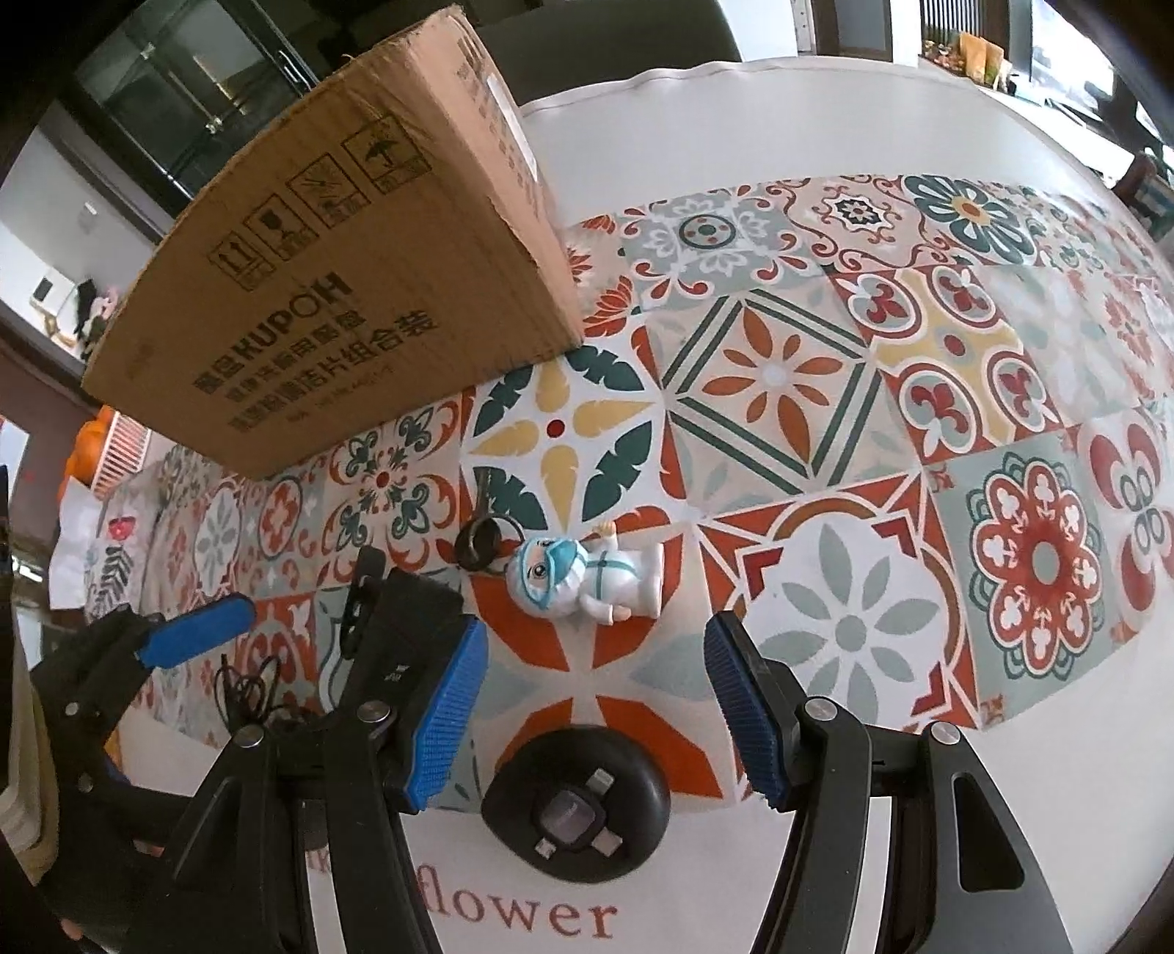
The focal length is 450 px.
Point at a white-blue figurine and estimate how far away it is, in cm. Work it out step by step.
Location: (556, 577)
Edges: (507, 564), (662, 577)
Span in pixels = √((662 − 507)² + (577 − 564)²) = 156 px
Real span ≈ 4.9 cm
Distance = focal length × real span / span in pixels = 450 × 4.9 / 156 = 14.1 cm
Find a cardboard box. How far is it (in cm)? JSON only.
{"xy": [373, 260], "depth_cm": 12.3}
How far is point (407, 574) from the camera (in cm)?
15.4
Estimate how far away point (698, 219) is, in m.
0.205
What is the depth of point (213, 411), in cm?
16.6
